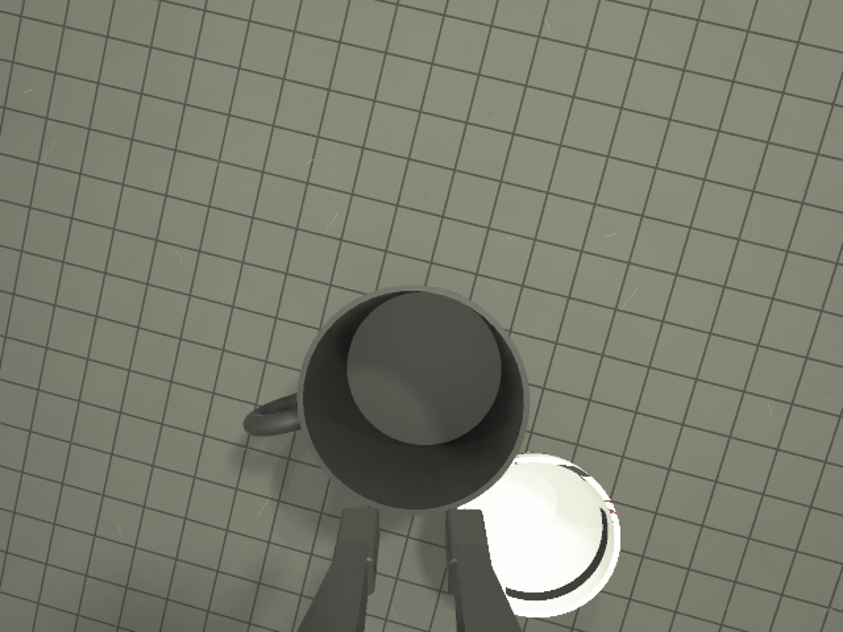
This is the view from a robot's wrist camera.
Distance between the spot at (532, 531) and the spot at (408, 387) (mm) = 109
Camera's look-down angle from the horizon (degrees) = 85
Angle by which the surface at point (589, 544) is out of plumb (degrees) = 24
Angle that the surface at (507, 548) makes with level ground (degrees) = 54
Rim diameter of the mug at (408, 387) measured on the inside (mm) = 92
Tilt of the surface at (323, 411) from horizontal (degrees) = 89
